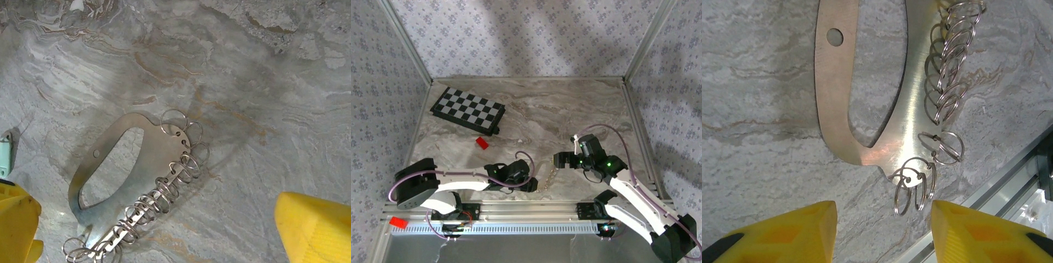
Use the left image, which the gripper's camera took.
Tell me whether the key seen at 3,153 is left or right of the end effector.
left
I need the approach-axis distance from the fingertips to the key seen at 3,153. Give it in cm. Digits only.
17.6
